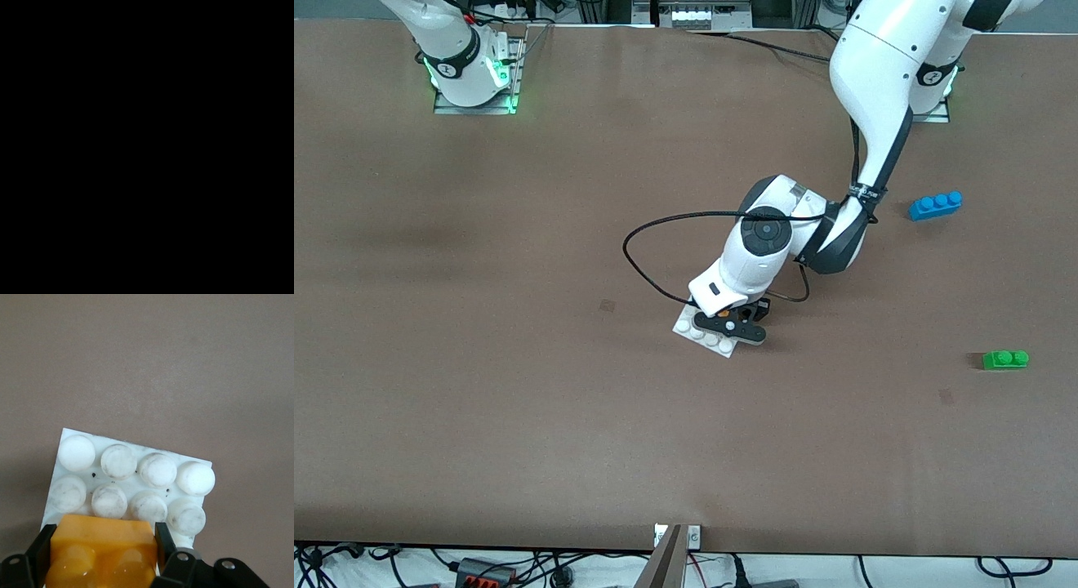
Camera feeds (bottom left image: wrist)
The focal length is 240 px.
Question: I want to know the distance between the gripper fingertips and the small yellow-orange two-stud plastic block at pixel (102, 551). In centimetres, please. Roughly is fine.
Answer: Roughly 3 centimetres.

